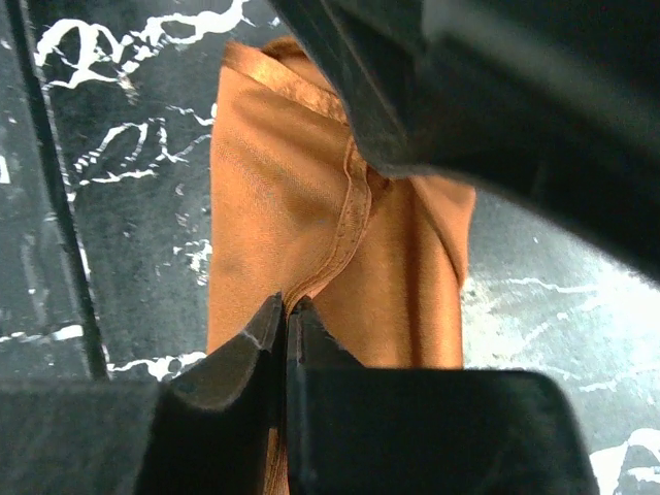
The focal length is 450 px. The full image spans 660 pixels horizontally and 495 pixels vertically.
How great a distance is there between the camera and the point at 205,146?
17.4 centimetres

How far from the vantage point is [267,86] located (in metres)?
0.15

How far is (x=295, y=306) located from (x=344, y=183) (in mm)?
43

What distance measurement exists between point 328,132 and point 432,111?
6.6 cm

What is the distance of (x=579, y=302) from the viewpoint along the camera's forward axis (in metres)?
0.16

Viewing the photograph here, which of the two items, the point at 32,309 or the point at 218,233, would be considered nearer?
the point at 218,233

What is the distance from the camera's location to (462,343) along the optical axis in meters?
0.17

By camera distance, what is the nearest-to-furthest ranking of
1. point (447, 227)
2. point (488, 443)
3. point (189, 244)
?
1. point (488, 443)
2. point (447, 227)
3. point (189, 244)

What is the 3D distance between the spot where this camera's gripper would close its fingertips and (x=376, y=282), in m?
0.03

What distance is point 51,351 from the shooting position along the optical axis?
19.0 centimetres

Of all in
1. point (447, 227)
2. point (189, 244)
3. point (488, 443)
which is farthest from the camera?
point (189, 244)

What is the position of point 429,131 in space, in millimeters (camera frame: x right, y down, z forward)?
(20, -23, 90)

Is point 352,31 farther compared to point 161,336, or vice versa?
point 161,336

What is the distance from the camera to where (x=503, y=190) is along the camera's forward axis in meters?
0.07

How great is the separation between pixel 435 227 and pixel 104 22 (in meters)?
0.15

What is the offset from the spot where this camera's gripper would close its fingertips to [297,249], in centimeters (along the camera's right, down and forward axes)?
(0.4, -1.9, 0.3)

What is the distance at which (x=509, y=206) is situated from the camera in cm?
16.3

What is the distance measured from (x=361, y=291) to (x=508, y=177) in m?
0.09

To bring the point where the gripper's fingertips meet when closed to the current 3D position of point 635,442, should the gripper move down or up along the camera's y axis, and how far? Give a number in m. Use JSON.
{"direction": "down", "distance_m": 0.052}

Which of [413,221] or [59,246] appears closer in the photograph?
[413,221]

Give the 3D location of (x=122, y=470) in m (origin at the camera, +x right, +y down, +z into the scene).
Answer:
(-0.016, 0.017, 0.032)

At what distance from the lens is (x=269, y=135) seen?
0.15 meters

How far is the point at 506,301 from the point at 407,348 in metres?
0.04

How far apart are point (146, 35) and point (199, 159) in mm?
53

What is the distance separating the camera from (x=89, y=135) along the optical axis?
17.9 centimetres

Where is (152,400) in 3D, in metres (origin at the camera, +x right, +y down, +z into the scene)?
(-0.015, 0.013, 0.037)

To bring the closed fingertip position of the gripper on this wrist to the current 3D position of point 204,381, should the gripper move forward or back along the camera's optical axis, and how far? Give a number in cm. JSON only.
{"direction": "back", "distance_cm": 7.3}
